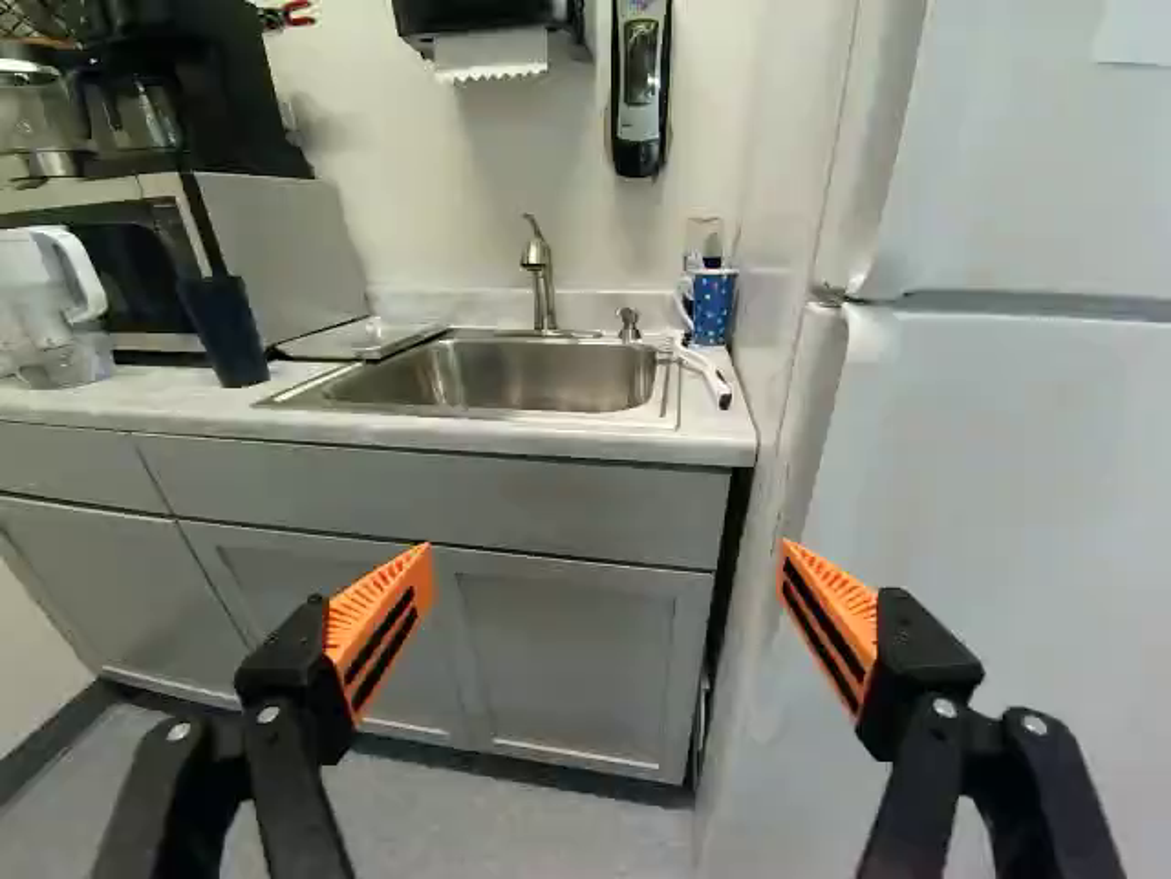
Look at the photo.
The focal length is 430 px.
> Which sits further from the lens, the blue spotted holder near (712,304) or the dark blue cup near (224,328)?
the blue spotted holder
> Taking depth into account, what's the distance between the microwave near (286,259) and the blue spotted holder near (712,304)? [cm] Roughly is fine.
84 centimeters
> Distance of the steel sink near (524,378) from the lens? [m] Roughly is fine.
0.98 meters
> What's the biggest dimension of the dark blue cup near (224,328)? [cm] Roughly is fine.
16 centimeters
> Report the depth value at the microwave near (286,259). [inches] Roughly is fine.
33 inches
